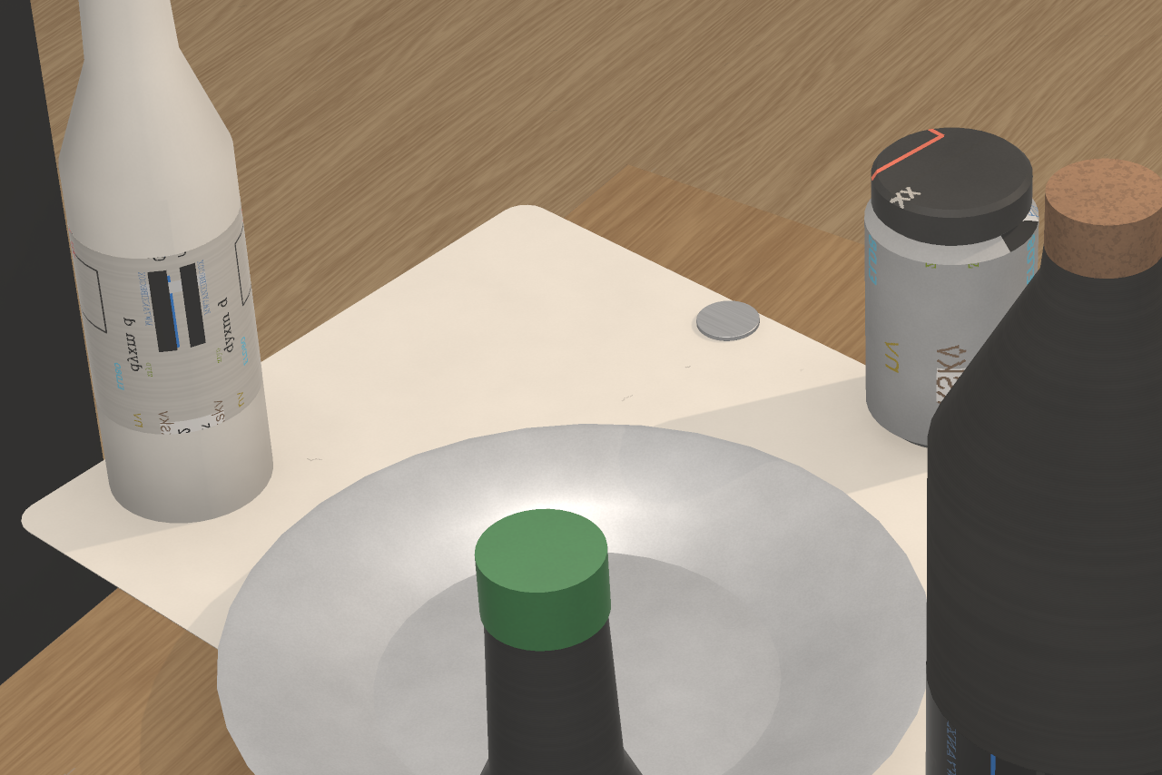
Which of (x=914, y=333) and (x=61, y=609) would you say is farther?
(x=61, y=609)

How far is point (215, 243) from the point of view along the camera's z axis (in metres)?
1.294

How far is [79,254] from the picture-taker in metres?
1.300

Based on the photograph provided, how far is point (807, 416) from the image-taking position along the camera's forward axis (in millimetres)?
1385

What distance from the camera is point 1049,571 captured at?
95.8 cm

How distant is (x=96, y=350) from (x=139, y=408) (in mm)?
25

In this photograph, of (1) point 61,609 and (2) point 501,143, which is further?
(2) point 501,143

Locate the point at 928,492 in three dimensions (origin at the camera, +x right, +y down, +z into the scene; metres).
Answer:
(0.091, 0.027, 0.992)

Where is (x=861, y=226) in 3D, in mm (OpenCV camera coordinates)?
(201, -115, 2710)

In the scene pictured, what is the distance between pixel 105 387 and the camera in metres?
1.330

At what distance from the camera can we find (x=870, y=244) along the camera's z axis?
133.0 cm

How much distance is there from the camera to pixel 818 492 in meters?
1.315

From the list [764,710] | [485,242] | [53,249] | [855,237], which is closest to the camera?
[764,710]

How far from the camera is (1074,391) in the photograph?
945mm

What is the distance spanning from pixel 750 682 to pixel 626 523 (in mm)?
92

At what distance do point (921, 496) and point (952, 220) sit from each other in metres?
0.106

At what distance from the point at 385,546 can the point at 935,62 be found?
5.351ft
